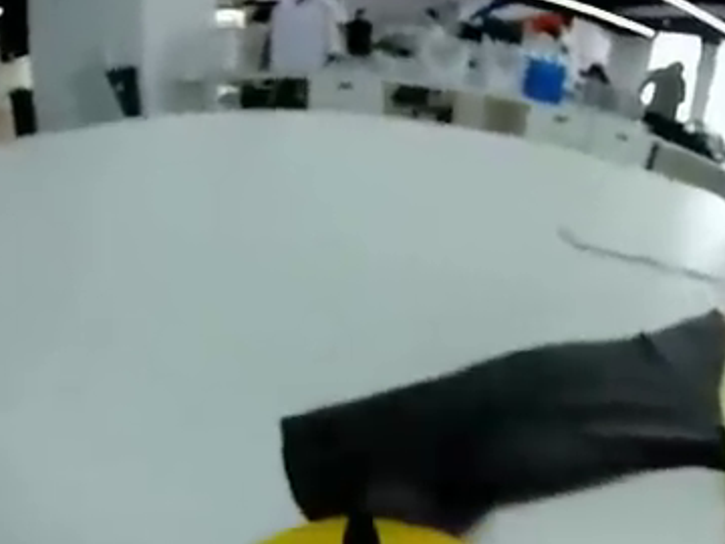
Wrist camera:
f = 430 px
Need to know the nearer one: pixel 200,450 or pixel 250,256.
pixel 200,450

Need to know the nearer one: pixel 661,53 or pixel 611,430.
pixel 611,430

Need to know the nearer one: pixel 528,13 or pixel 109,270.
pixel 109,270

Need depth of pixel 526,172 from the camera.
68.8cm

